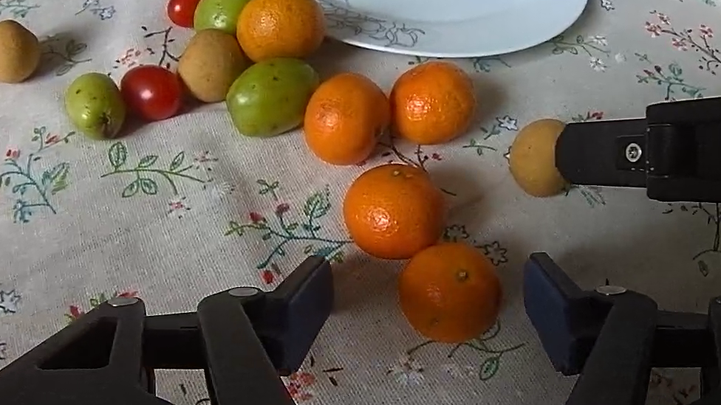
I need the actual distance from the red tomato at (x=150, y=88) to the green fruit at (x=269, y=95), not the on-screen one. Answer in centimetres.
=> Approximately 5.0 centimetres
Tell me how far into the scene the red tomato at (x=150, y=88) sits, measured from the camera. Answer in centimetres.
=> Approximately 19.2 centimetres
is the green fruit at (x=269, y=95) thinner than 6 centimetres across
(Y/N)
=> Y
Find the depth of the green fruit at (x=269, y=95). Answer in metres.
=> Approximately 0.192 metres
